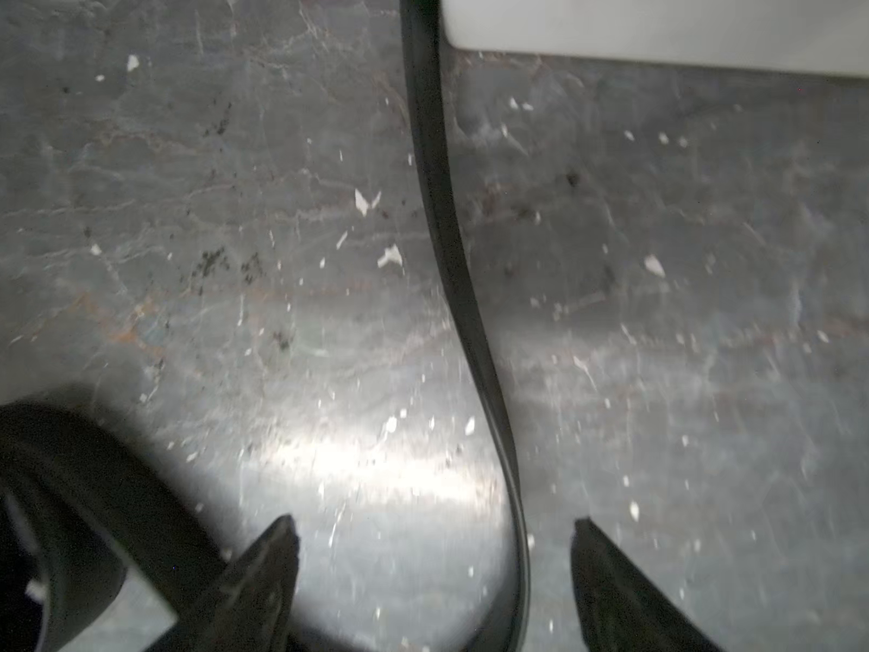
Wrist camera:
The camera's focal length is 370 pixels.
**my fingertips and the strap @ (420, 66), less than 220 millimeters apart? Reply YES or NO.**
YES

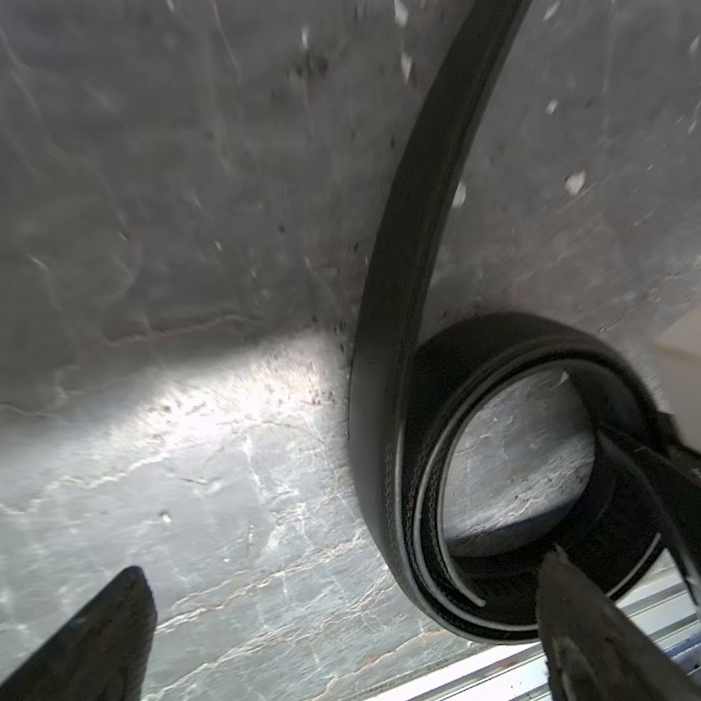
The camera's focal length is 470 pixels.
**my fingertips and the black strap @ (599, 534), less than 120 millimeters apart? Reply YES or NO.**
NO

